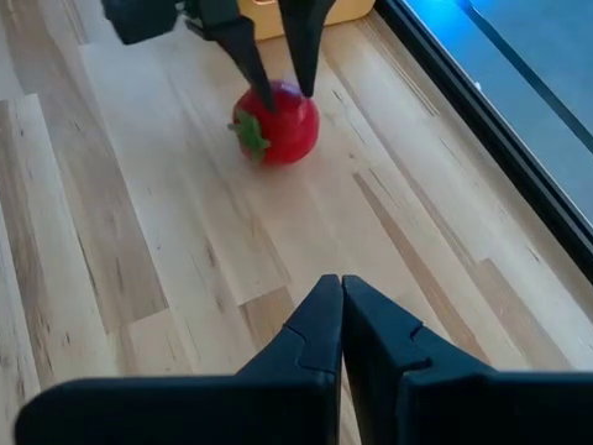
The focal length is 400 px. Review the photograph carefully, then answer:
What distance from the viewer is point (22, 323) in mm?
271

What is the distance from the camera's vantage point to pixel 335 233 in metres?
0.326

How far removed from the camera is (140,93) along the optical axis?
14.50 inches

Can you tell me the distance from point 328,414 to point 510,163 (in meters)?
0.392

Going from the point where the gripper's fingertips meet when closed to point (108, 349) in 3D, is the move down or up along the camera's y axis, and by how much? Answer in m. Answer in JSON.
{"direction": "down", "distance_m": 0.065}

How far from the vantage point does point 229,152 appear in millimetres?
350

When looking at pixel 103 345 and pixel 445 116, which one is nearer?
pixel 103 345

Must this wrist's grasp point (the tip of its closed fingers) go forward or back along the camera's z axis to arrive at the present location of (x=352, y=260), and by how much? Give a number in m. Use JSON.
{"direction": "forward", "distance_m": 0.208}

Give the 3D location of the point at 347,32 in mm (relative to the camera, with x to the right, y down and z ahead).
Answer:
(56, -208, 436)

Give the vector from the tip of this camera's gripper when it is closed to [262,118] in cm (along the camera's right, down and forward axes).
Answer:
(-3.9, -9.6, 19.1)

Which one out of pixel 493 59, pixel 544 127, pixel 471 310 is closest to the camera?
pixel 471 310

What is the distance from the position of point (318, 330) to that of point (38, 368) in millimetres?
264

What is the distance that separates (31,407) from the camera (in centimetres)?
3.5

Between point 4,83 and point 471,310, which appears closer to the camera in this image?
point 471,310

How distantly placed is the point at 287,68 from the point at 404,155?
0.480 feet

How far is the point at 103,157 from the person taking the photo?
334 millimetres

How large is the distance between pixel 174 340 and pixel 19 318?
0.342 feet

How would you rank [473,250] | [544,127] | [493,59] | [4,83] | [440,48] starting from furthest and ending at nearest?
[493,59] > [544,127] > [440,48] > [4,83] > [473,250]

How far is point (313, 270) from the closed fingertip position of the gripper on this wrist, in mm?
202

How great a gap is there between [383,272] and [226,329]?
12.7 cm

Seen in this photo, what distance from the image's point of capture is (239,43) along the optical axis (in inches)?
9.55

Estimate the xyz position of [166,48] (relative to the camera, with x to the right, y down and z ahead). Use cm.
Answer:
(-12.8, -17.1, 39.7)

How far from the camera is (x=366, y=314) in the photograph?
79 millimetres

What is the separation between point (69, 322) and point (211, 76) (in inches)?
9.73

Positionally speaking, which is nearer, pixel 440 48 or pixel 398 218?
pixel 398 218

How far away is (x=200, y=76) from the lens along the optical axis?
0.385 metres

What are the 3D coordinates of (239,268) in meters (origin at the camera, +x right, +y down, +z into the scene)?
(-0.043, 0.035, 0.304)
